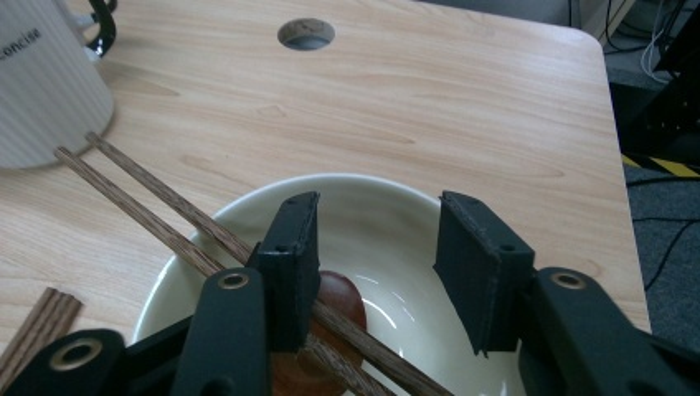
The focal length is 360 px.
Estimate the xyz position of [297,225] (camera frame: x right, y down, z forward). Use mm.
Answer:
(-12, 6, 84)

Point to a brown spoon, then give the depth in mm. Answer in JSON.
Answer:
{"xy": [339, 297], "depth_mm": 159}

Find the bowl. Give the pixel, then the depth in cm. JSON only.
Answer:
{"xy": [388, 215], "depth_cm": 14.6}

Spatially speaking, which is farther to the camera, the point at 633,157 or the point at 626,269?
the point at 633,157

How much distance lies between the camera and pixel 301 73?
28.1 centimetres

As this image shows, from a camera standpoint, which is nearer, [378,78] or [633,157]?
[378,78]

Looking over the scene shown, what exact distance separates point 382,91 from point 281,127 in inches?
3.21

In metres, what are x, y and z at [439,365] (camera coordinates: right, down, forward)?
(0.037, 0.069, 0.146)

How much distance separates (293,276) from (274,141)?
182mm

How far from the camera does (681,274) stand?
836 millimetres

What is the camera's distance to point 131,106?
0.847 ft

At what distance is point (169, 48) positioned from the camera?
29.6 centimetres

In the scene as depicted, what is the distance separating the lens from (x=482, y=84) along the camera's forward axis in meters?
0.277

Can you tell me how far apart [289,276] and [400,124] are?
198 millimetres

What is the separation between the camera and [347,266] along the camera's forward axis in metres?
0.168

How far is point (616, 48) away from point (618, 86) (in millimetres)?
242

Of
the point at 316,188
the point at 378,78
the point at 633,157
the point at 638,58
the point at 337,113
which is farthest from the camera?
the point at 638,58

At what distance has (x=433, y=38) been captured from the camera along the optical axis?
0.310 metres

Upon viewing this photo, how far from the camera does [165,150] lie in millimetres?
235
